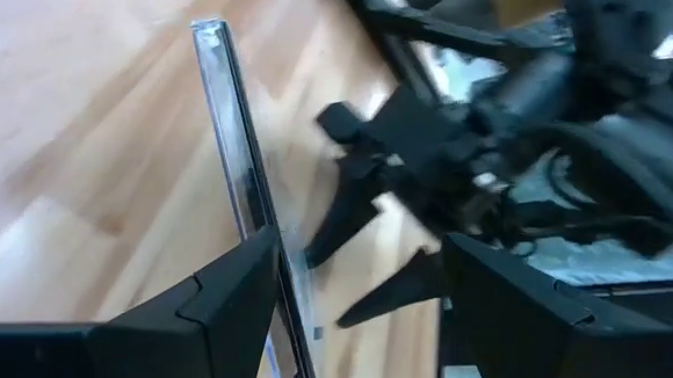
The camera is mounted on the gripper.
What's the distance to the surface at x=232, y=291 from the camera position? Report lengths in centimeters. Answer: About 6.8 centimeters.
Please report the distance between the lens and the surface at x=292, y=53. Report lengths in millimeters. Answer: About 290 millimeters.
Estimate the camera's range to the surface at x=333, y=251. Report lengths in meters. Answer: About 0.219 meters.
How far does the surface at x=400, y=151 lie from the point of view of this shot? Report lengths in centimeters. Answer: About 18.2 centimeters.
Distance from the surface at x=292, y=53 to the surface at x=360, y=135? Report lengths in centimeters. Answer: About 11.0 centimeters.
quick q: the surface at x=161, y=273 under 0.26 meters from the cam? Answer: Yes.
